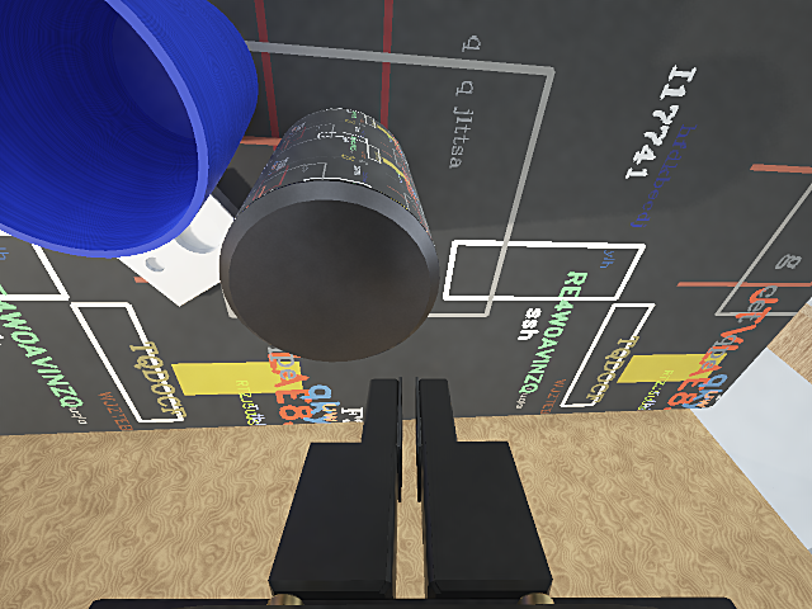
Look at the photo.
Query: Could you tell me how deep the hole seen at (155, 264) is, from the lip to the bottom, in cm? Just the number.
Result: 0.3
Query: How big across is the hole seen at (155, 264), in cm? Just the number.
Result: 1.0
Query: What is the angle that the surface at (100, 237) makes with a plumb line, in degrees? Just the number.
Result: 1
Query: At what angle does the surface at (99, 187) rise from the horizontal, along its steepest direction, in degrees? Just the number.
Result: 86
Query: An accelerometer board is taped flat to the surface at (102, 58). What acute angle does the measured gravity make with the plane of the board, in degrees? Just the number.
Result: 6
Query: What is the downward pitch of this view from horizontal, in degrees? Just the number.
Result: 52
